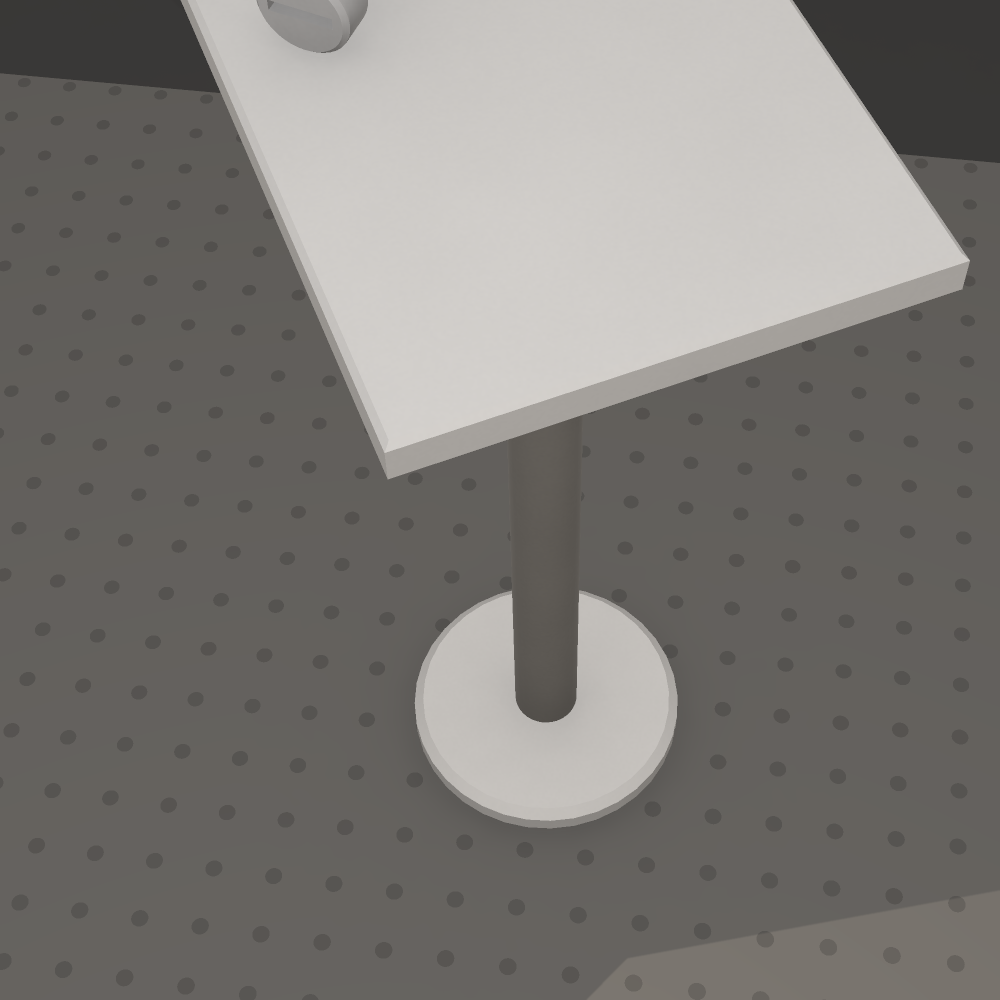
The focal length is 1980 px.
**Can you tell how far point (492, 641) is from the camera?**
445 mm

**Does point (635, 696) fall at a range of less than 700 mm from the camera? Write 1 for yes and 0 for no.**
1

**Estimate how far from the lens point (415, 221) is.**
270 mm

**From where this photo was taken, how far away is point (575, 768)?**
428 mm

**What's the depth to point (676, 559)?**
465 mm

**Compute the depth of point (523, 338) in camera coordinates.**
259 mm

